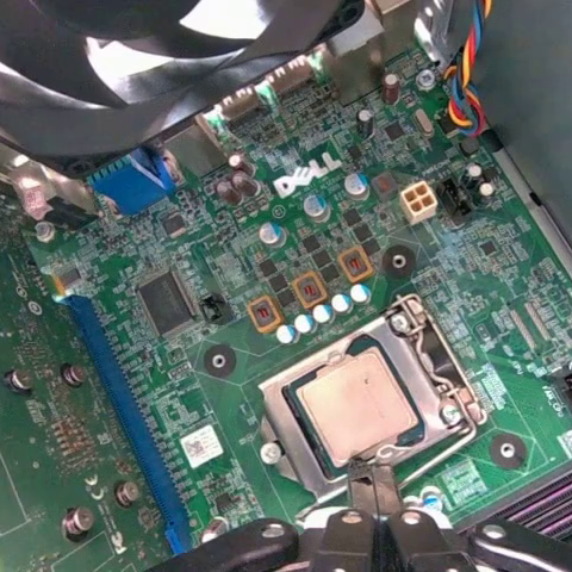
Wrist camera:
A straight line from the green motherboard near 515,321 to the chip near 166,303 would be 12.8 centimetres long.
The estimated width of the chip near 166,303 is 1.7 centimetres.
